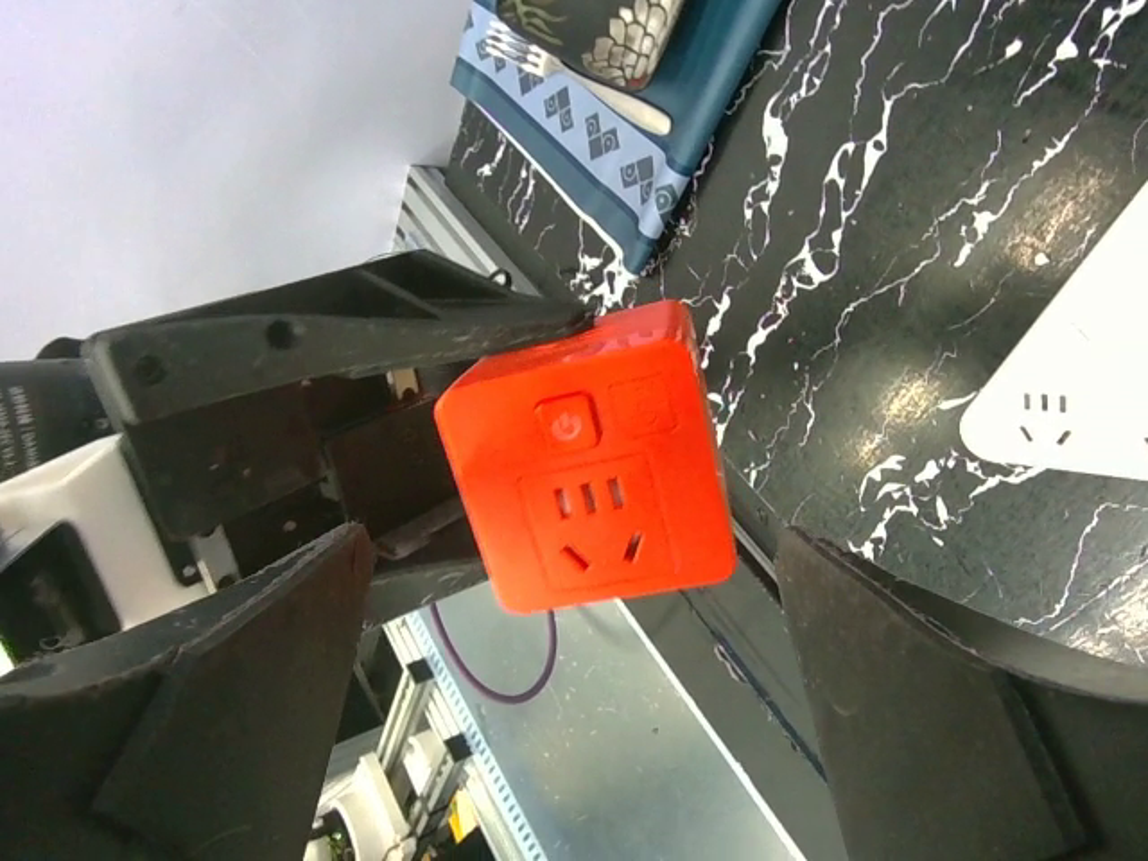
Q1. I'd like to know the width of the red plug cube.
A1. around 6.0 cm

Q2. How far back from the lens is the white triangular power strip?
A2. around 27.2 cm

